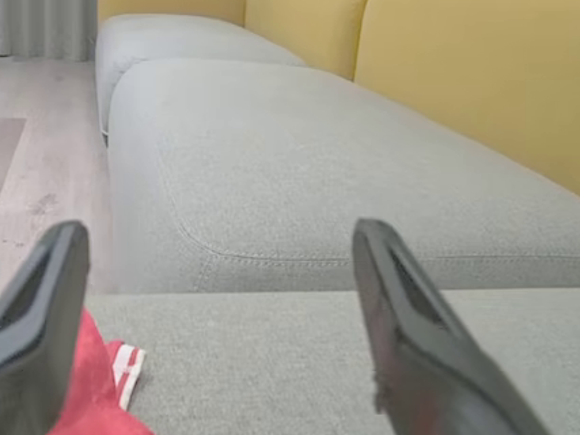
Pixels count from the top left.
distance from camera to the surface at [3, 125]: 84.6 inches
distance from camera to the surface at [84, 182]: 67.0 inches
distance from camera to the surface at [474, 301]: 19.2 inches
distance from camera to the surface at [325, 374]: 14.4 inches
